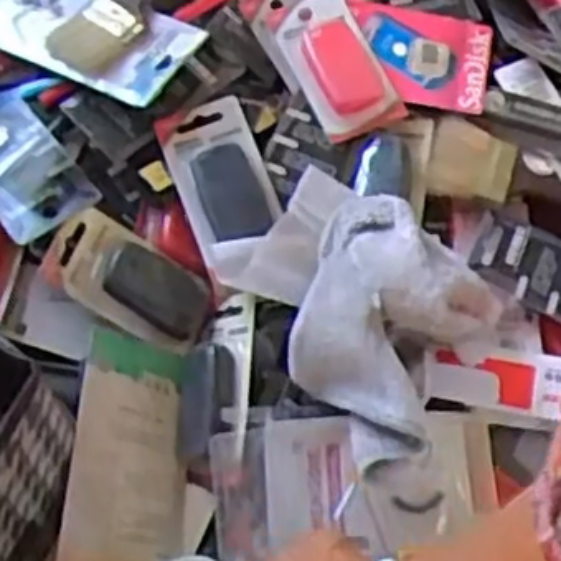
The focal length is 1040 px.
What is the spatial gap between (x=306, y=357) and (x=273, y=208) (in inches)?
4.16

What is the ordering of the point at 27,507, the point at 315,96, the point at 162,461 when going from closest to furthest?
the point at 27,507 → the point at 162,461 → the point at 315,96

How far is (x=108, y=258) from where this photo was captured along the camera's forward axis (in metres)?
0.624

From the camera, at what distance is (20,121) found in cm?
65.9

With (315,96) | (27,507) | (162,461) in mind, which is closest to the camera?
(27,507)

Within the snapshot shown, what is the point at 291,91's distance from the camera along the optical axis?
689 mm

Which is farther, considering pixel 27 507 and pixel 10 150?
pixel 10 150

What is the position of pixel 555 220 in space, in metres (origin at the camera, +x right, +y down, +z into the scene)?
(0.180, -0.039, 0.677)

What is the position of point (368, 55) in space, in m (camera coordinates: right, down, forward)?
(0.058, -0.148, 0.676)

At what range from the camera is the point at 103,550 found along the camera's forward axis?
0.572 m

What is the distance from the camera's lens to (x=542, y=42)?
0.706 m

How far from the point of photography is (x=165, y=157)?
0.655 m

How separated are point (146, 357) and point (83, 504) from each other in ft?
0.303

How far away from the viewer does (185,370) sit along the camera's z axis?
2.050 feet

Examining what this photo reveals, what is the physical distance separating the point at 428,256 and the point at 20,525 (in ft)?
0.816

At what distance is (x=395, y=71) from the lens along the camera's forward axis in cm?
67.4

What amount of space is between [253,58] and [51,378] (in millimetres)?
251

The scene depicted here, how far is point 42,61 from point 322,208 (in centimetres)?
20.7

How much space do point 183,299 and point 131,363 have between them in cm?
5.7

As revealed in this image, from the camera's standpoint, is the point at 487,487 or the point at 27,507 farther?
the point at 487,487

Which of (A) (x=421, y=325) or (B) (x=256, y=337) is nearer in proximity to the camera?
(A) (x=421, y=325)

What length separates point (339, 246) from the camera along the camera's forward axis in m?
0.587

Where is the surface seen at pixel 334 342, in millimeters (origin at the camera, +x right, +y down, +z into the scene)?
(28, 32, 553)
